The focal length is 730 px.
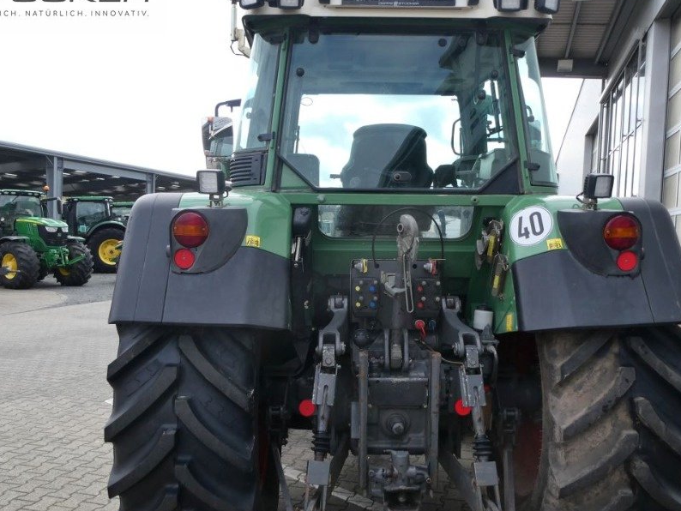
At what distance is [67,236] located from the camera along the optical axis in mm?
19672

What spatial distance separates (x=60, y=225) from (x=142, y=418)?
17755mm

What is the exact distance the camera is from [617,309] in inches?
108

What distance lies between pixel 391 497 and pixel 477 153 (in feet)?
5.55

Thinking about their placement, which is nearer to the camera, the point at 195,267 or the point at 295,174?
the point at 195,267

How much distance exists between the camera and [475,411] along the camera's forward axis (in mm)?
2884

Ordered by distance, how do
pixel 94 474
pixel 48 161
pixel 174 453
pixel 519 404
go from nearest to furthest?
pixel 174 453
pixel 519 404
pixel 94 474
pixel 48 161

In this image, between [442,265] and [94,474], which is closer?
[442,265]

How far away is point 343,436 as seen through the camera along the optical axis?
10.9ft

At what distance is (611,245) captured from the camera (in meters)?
2.85

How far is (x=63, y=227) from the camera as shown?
19241 mm

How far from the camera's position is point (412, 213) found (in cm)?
347

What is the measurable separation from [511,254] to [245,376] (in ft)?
3.95

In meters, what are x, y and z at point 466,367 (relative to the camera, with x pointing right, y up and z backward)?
(0.51, -0.46, -2.96)

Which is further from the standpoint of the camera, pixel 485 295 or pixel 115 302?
pixel 485 295

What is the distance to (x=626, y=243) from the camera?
2.83m

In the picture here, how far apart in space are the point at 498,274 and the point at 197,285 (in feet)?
4.24

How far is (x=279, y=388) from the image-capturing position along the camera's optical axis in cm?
342

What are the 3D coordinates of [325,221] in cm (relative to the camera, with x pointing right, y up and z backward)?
(-7, 16, -352)

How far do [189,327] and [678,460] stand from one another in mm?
1957

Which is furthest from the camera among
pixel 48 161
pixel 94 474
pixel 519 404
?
pixel 48 161

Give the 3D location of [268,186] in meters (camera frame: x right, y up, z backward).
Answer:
(-0.35, 0.34, -3.54)

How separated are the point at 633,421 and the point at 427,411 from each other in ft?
2.62
